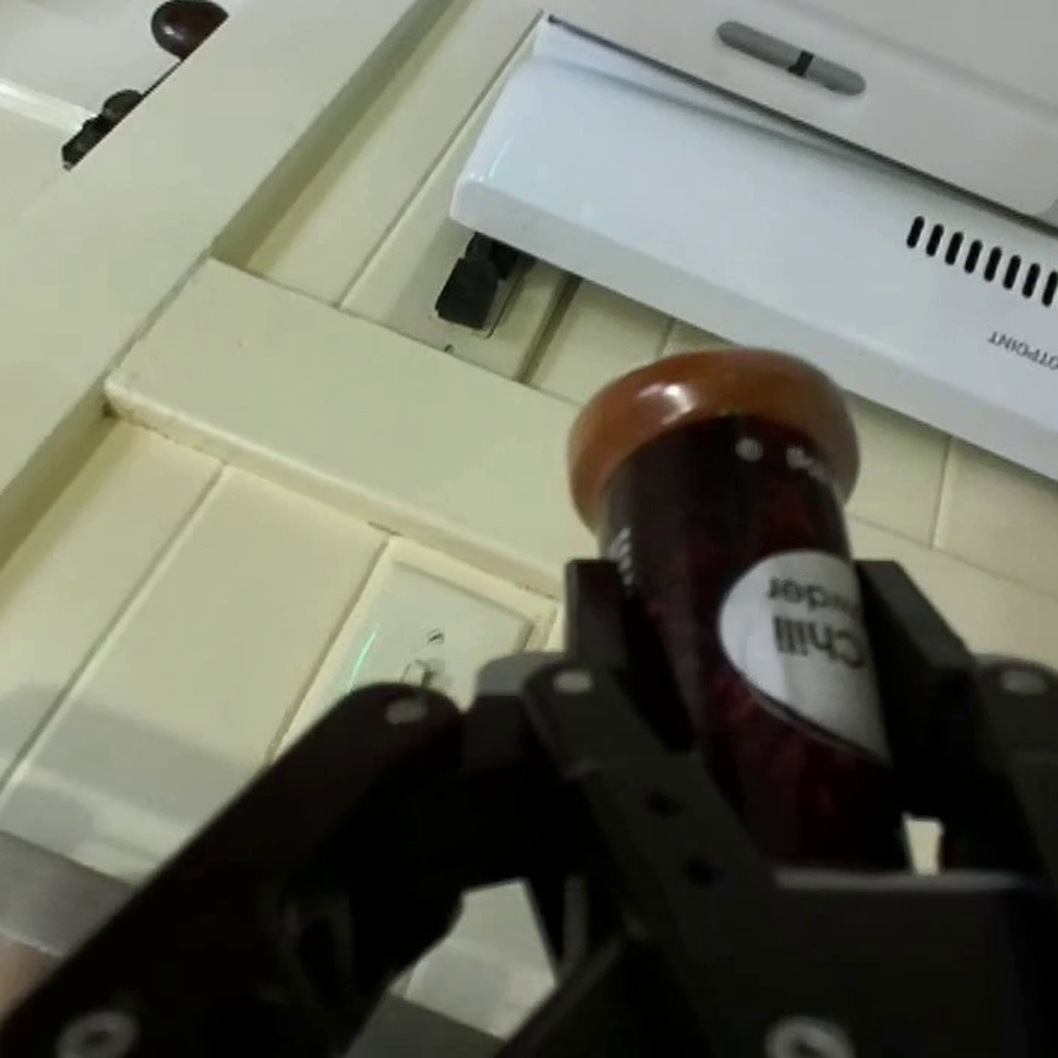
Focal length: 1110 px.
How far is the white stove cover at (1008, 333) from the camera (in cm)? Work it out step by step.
Real size ~ 11.4 cm
Edge pixels: (964, 437), (1050, 238)
Size in pixels = sqrt((1050 - 964)**2 + (437 - 238)**2) = 217 px
Distance = focal length * real size / size in pixels = 1110 * 11.4 / 217 = 58.3 cm
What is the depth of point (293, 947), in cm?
8.9
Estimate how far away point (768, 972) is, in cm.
7.5
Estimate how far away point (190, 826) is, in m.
0.423
